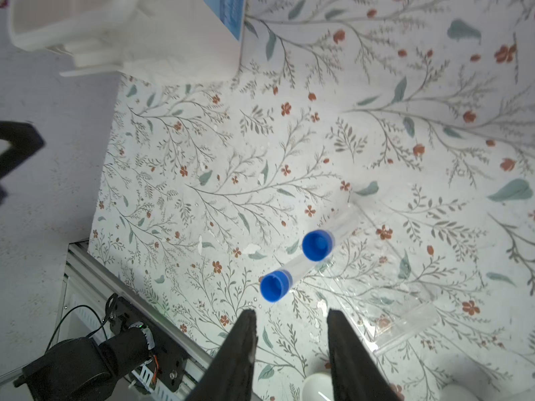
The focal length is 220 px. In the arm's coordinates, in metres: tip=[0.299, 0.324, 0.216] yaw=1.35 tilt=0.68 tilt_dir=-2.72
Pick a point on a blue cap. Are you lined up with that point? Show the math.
Blue cap: pixel (317, 240)
Going straight down, the gripper lands at: (359, 248)
Error right in the picture ≈ 0.003 m
Error up in the picture ≈ 0.029 m
Picture right, in the arm's axes = (cos(yaw), sin(yaw)) = (cos(1.35), sin(1.35)) = (0.219, 0.976)
Picture up, in the arm's axes = (-sin(yaw), cos(yaw)) = (-0.976, 0.219)
Move = error right · picture right + error up · picture up = 0.003 · (0.219, 0.976) + 0.029 · (-0.976, 0.219) = (-0.028, 0.009) m
New position = tip + move = (0.299, 0.324) + (-0.028, 0.009) = (0.271, 0.333) m
Distance to move = √((-0.028)² + 0.009²) = 0.029 m
Lined up (within 0.02 m)? 0.029 ≥ 0.02, so no
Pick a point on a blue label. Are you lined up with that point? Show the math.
Blue label: pixel (232, 18)
Going straight down, the gripper lands at: (359, 248)
Error right in the picture ≈ -0.155 m
Error up in the picture ≈ 0.288 m
Picture right, in the arm's axes = (cos(yaw), sin(yaw)) = (cos(1.35), sin(1.35)) = (0.219, 0.976)
Picture up, in the arm's axes = (-sin(yaw), cos(yaw)) = (-0.976, 0.219)
Move = error right · picture right + error up · picture up = -0.155 · (0.219, 0.976) + 0.288 · (-0.976, 0.219) = (-0.315, -0.088) m
New position = tip + move = (0.299, 0.324) + (-0.315, -0.088) = (-0.016, 0.236) m
Distance to move = √((-0.315)² + (-0.088)²) = 0.327 m
Lined up (within 0.02 m)? 0.327 ≥ 0.02, so no
